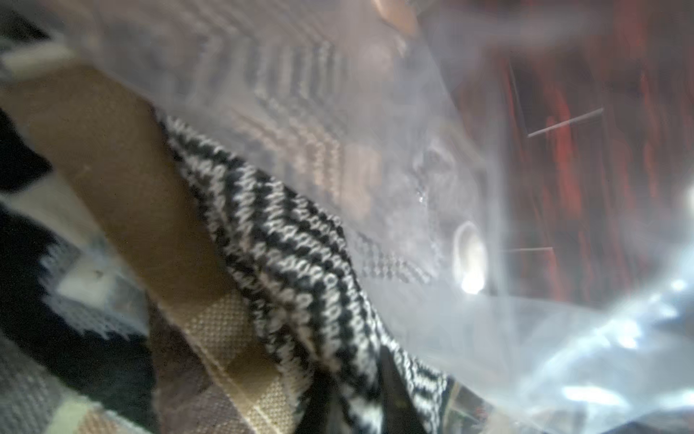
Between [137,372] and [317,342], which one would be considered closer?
[317,342]

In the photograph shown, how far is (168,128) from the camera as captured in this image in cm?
9.3

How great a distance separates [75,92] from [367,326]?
0.13 meters

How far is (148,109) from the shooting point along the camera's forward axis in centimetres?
9.5

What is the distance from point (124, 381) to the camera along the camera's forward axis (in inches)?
4.20

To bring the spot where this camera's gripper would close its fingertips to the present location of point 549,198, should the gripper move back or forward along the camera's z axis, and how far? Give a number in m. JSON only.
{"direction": "forward", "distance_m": 0.431}

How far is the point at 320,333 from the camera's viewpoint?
8.4cm

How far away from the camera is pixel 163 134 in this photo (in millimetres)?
95

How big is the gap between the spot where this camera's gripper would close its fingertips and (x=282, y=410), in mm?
45

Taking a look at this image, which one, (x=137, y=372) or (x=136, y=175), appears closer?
(x=136, y=175)

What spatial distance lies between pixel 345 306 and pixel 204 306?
0.183 feet

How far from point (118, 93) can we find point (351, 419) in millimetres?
135

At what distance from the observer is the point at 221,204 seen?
0.09 m

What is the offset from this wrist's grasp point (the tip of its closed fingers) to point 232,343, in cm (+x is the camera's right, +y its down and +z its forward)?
(-5.0, -0.3, 0.4)

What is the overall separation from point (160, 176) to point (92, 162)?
1.8cm

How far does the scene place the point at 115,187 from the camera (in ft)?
0.28

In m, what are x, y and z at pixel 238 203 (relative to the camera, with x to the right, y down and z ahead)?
(-0.043, -0.005, 0.090)

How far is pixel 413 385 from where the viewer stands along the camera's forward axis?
0.366 ft

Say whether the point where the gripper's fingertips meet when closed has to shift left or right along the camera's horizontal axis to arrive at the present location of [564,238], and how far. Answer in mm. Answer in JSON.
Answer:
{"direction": "right", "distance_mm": 461}

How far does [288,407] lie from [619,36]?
0.70 m

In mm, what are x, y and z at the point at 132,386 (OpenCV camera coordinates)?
(-99, 70, 108)

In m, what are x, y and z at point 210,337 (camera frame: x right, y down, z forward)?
(-0.056, 0.044, 0.095)

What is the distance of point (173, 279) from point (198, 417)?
61 mm

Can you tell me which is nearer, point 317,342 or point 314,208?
point 317,342

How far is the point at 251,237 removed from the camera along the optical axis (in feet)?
0.29
